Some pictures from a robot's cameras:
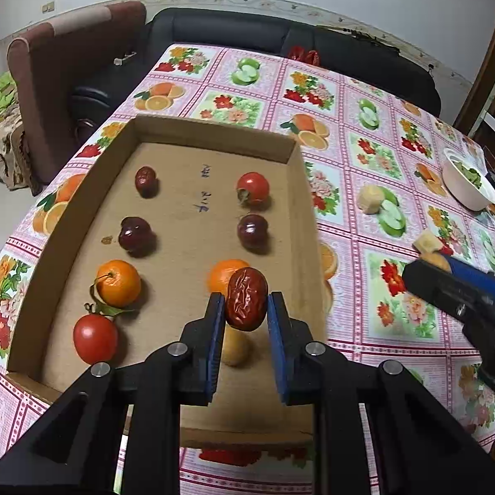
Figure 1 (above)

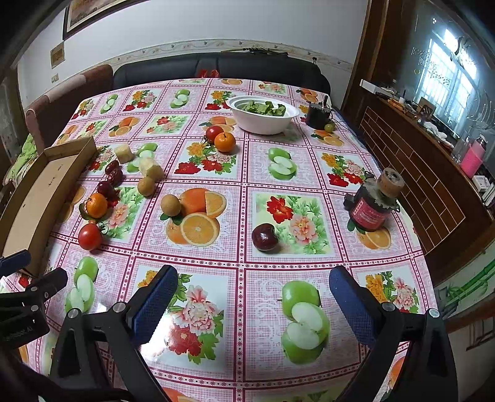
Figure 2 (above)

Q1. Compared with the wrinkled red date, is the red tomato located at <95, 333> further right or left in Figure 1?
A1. left

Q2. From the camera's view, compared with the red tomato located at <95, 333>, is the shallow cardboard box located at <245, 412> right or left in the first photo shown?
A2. right

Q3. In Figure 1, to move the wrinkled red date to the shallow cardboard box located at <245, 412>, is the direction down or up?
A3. down

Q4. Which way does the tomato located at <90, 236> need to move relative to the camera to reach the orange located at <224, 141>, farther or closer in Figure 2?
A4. farther

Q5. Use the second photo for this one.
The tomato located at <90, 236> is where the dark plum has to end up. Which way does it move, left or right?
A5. left

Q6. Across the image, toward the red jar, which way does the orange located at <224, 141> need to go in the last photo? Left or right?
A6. right

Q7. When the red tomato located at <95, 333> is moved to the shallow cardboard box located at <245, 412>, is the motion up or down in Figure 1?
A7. down

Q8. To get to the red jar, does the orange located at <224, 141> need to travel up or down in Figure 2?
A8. down

